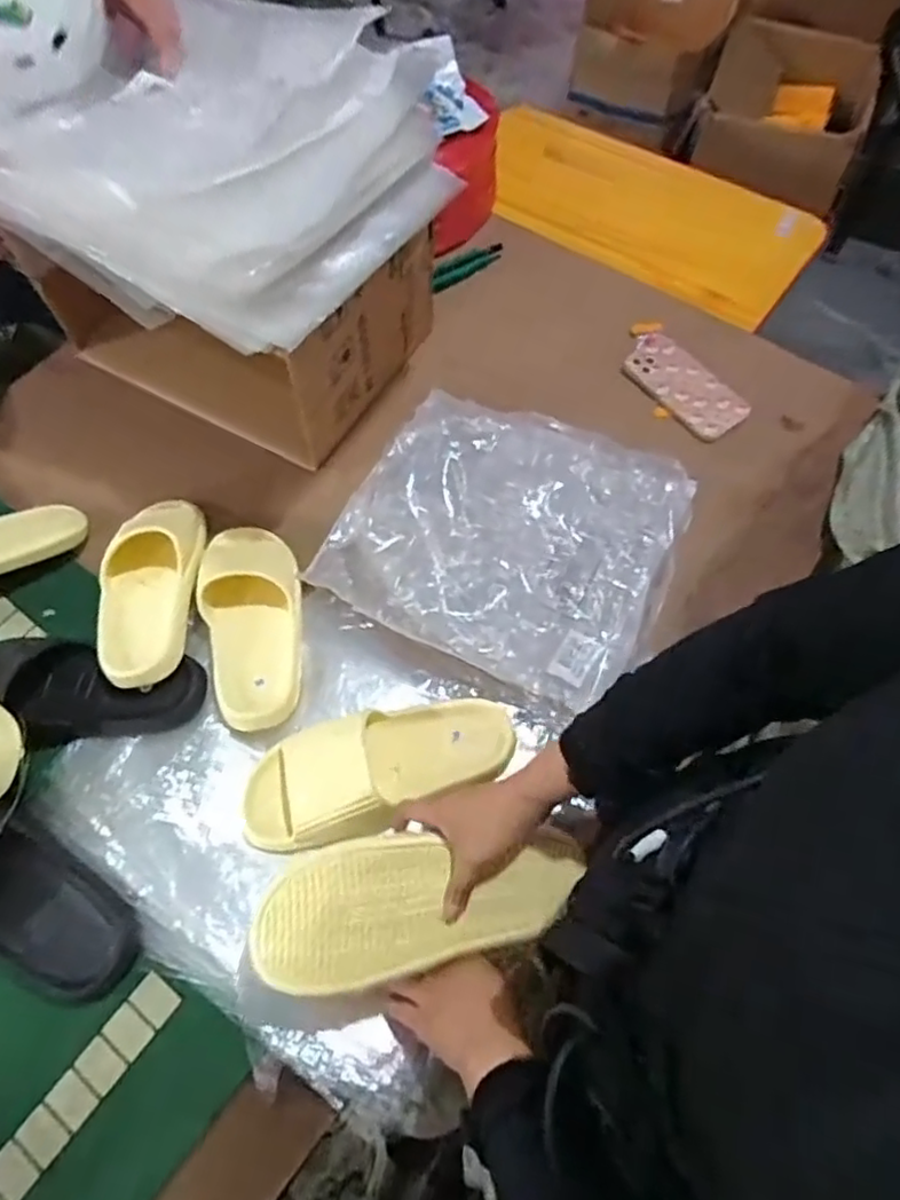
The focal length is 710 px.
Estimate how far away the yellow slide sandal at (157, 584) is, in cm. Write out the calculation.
Edges: (164, 501), (125, 690)
Real span ≈ 20.5 cm
Apparent span = √((164 − 125)² + (690 − 501)²) = 193 px
Distance = focal length × real span ÷ apparent span = 710 × 20.5 ÷ 193 = 75.4 cm
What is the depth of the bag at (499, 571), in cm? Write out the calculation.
Edges: (369, 471), (660, 609)
Real span ≈ 36.1 cm
Apparent span = √((660 − 369)² + (609 − 471)²) = 322 px
Distance = focal length × real span ÷ apparent span = 710 × 36.1 ÷ 322 = 79.6 cm
